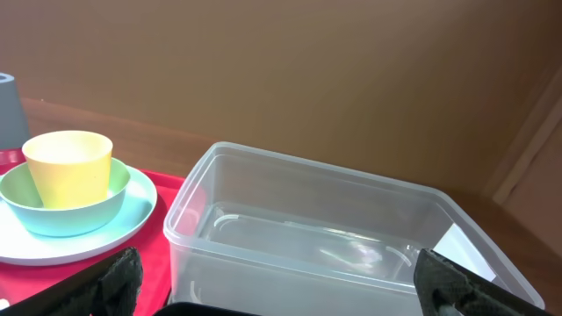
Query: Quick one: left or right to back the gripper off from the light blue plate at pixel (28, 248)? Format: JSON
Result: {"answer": "right"}
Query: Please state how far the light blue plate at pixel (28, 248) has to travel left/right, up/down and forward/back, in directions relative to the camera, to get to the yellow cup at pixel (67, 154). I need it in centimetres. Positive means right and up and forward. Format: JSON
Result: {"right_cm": 1.6, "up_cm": 9.2, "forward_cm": 2.9}
